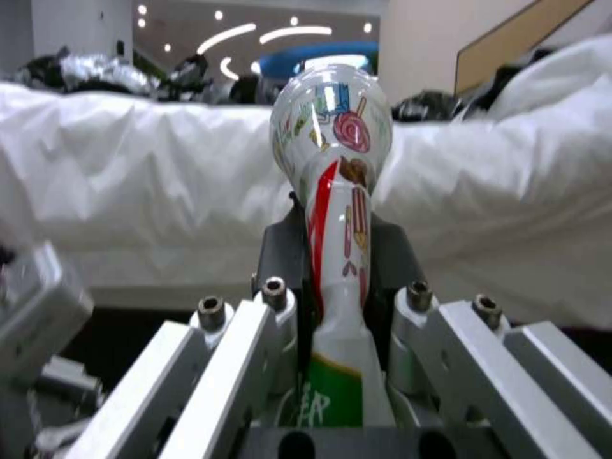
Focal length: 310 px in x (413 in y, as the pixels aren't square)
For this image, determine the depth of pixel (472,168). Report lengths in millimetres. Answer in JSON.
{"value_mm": 424}
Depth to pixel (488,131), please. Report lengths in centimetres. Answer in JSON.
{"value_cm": 46.5}
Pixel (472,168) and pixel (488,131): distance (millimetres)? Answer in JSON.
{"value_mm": 80}
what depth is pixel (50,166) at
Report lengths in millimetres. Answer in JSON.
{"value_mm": 416}
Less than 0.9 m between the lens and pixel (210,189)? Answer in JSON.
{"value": true}
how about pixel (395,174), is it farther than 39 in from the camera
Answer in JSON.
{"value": false}
